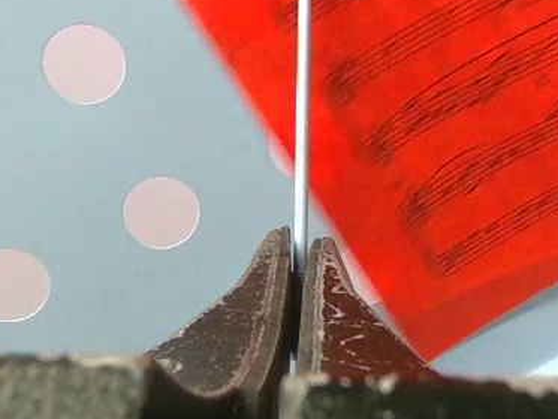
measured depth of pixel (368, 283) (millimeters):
190
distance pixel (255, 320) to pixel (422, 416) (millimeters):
62
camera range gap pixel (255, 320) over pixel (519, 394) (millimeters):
61
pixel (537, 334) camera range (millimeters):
208
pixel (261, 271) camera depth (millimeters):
118
